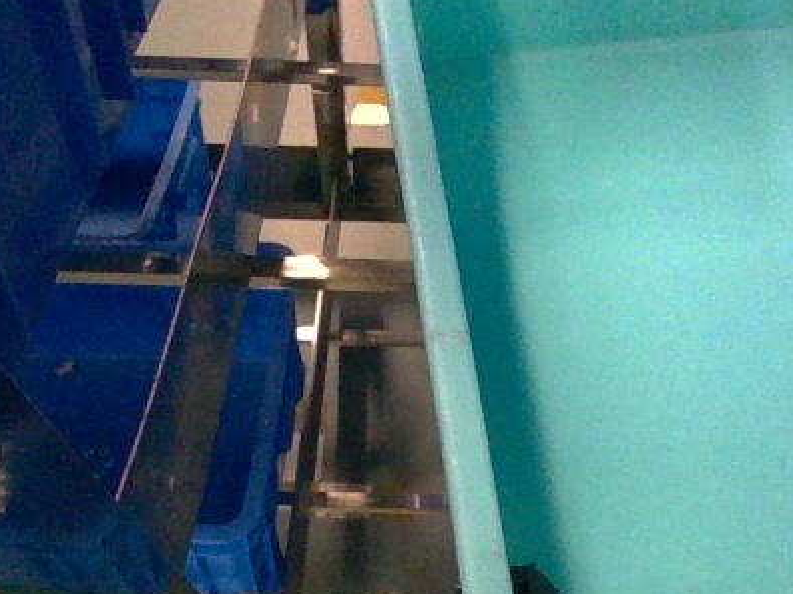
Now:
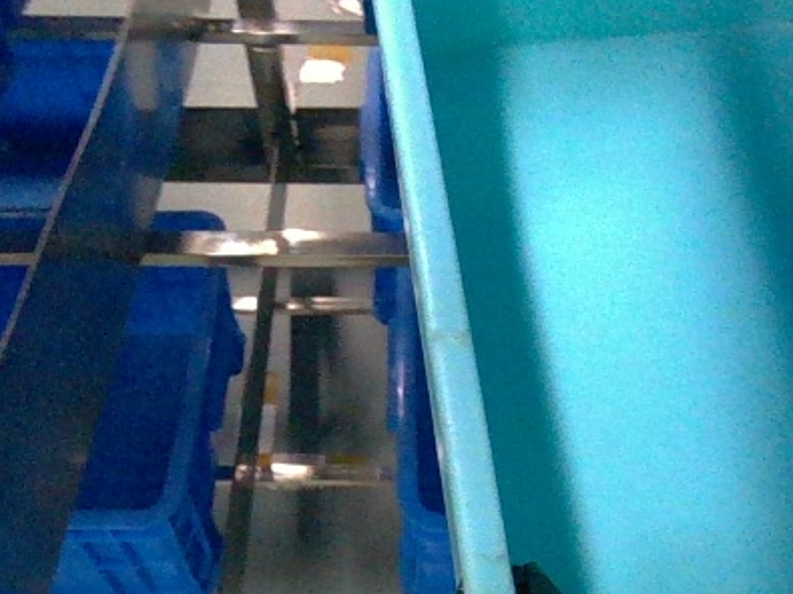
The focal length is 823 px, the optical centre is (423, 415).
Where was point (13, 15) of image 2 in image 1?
[129, 54]
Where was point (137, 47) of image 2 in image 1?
[248, 88]
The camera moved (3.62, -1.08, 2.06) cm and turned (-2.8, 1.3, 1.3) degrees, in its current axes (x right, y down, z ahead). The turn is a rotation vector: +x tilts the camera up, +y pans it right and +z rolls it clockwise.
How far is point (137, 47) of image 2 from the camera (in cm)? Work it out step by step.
In image 1: (248, 88)
Lens distortion: small
Without the rotation = (248, 88) rotated by (2.8, -1.3, -1.3) degrees = (216, 43)
Shift in x = 216 − 137 = 79 px
Pixels from centre = 216 − 423 = -207 px
Depth = (focal length × move right − pixels from centre × move ahead) / shift = (823 × 3.62 − (-207) × 2.06) / 79 = (2979.26 − (-426.42)) / 79 = 3405.68 / 79 = 43.1 cm
